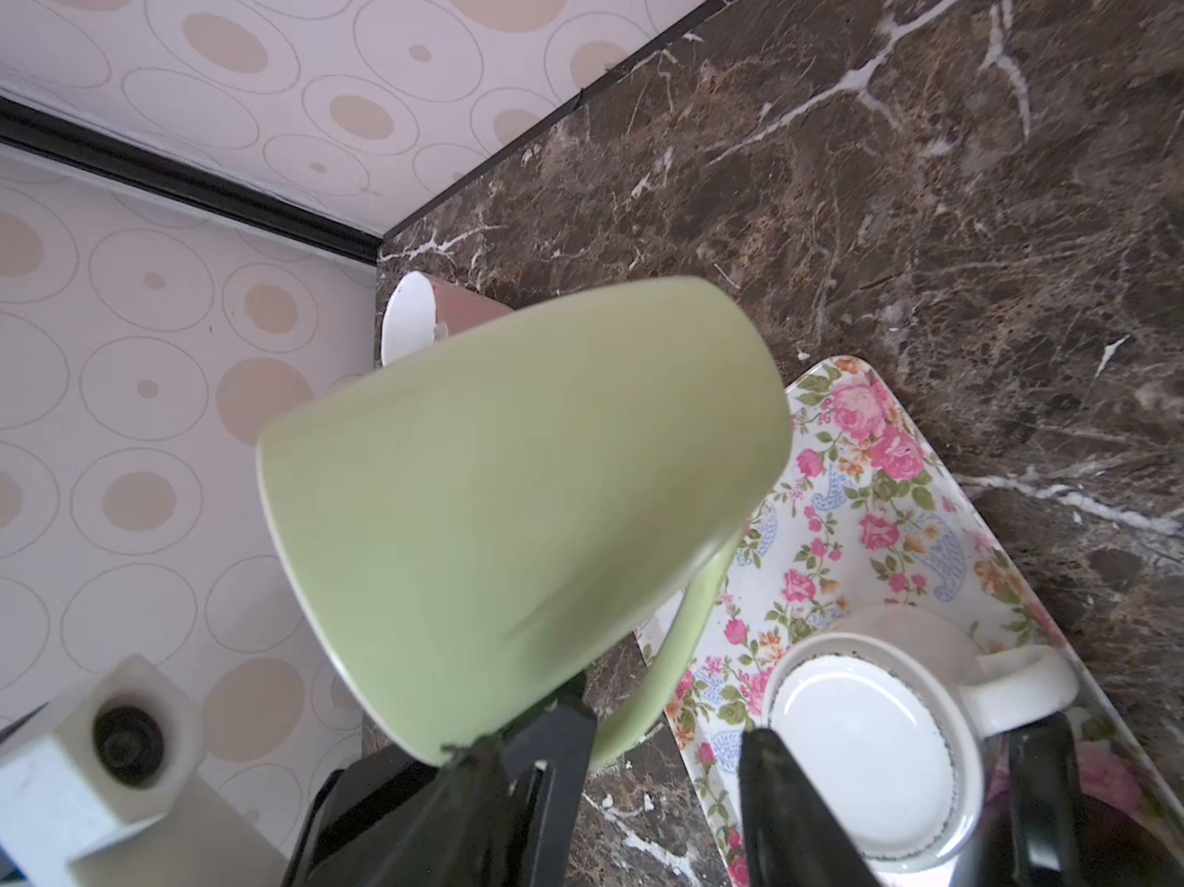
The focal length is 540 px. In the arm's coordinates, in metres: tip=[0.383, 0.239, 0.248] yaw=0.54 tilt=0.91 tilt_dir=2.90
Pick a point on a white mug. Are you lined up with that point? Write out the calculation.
White mug: pixel (887, 702)
Going straight down, the gripper lands at: (939, 607)
Error right in the picture: about -0.002 m
Error up in the picture: about -0.025 m
Picture right, in the arm's axes = (cos(yaw), sin(yaw)) = (cos(0.54), sin(0.54)) = (0.858, 0.514)
Picture up, in the arm's axes = (-sin(yaw), cos(yaw)) = (-0.514, 0.858)
Move = error right * picture right + error up * picture up = -0.002 * (0.858, 0.514) + (-0.025) * (-0.514, 0.858) = (0.011, -0.022) m
Target = tip + move = (0.383, 0.239) + (0.011, -0.022) = (0.394, 0.217) m
Length of the move = sqrt(0.011^2 + (-0.022)^2) = 0.025 m
Lined up (within 0.02 m)? 0.025 >= 0.02, so no
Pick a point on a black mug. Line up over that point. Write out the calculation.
Black mug: pixel (1065, 870)
Going straight down, the gripper lands at: (939, 607)
Error right in the picture: about 0.047 m
Error up in the picture: about -0.062 m
Picture right, in the arm's axes = (cos(yaw), sin(yaw)) = (cos(0.54), sin(0.54)) = (0.858, 0.514)
Picture up, in the arm's axes = (-sin(yaw), cos(yaw)) = (-0.514, 0.858)
Move = error right * picture right + error up * picture up = 0.047 * (0.858, 0.514) + (-0.062) * (-0.514, 0.858) = (0.072, -0.029) m
Target = tip + move = (0.383, 0.239) + (0.072, -0.029) = (0.455, 0.210) m
Length of the move = sqrt(0.072^2 + (-0.029)^2) = 0.078 m
Lined up already (within 0.02 m)? 0.078 >= 0.02, so no
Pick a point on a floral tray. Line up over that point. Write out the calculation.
Floral tray: pixel (866, 531)
Going straight down, the gripper lands at: (939, 607)
Error right in the picture: about -0.032 m
Error up in the picture: about 0.034 m
Picture right, in the arm's axes = (cos(yaw), sin(yaw)) = (cos(0.54), sin(0.54)) = (0.858, 0.514)
Picture up, in the arm's axes = (-sin(yaw), cos(yaw)) = (-0.514, 0.858)
Move = error right * picture right + error up * picture up = -0.032 * (0.858, 0.514) + 0.034 * (-0.514, 0.858) = (-0.045, 0.013) m
Target = tip + move = (0.383, 0.239) + (-0.045, 0.013) = (0.338, 0.252) m
Length of the move = sqrt((-0.045)^2 + 0.013^2) = 0.047 m
Lined up already (within 0.02 m)? 0.047 >= 0.02, so no
